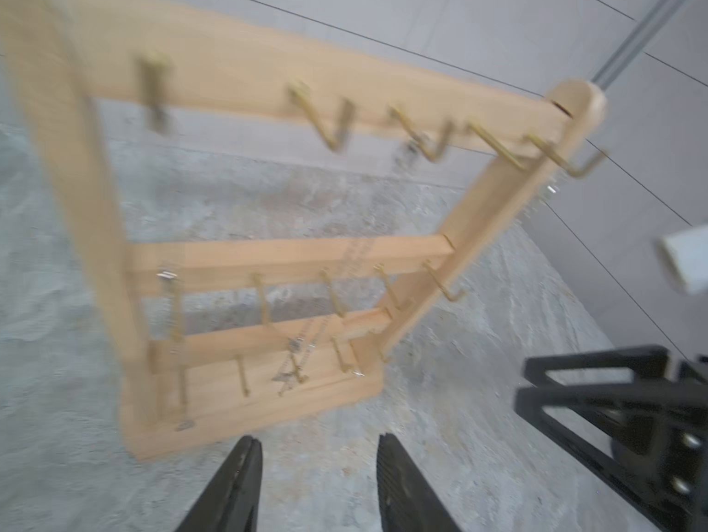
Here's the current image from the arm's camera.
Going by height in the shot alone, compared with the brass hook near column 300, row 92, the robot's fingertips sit lower.
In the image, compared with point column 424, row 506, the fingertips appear higher.
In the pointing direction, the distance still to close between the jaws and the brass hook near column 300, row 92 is 4.9 centimetres.
